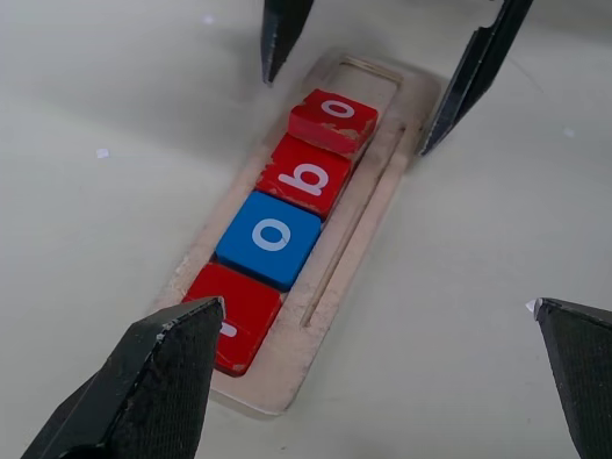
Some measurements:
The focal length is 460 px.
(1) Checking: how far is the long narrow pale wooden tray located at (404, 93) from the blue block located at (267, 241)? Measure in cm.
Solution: It's about 10.0 cm.
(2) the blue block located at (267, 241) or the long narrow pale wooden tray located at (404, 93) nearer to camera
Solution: The blue block, it seems.
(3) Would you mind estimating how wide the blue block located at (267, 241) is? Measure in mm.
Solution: It measures about 31 mm.
